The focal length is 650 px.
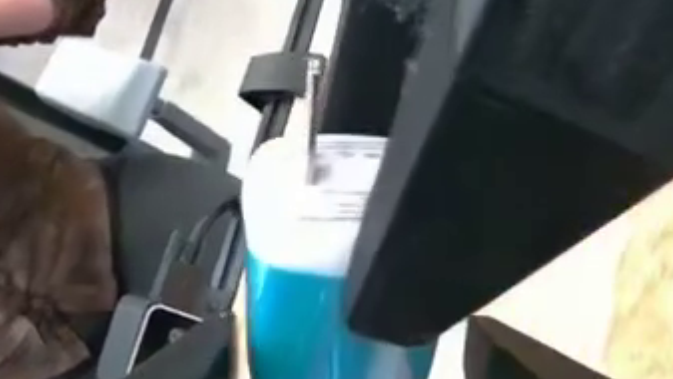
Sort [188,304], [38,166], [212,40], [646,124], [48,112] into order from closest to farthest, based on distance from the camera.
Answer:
[646,124], [188,304], [38,166], [48,112], [212,40]

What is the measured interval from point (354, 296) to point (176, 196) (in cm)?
66.2

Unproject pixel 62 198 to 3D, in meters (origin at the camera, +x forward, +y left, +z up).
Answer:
(0.707, 0.306, -0.010)

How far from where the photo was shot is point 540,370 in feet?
0.275

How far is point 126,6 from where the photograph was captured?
2236mm

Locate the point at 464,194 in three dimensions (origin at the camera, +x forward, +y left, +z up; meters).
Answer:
(0.064, -0.012, -0.001)

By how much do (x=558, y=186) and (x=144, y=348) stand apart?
0.910ft

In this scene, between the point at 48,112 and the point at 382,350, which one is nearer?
the point at 382,350

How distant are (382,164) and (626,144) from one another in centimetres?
2.4

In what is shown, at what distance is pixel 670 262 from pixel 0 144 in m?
0.650

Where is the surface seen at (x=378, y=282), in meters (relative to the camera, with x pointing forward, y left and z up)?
(0.074, -0.005, -0.011)

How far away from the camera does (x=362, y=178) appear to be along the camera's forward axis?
8.7 centimetres

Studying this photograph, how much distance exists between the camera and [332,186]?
8.4cm

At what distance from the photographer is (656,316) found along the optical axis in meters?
0.232

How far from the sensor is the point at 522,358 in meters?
0.088

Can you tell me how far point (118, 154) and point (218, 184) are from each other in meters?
0.188

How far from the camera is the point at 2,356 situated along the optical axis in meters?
0.676

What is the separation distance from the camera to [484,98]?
0.056m

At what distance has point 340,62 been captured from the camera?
4.04 inches

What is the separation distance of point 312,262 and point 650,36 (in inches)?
1.73

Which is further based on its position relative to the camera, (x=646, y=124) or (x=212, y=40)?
(x=212, y=40)

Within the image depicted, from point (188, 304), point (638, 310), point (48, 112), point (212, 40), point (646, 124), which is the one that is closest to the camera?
point (646, 124)

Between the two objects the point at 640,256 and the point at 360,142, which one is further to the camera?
the point at 640,256
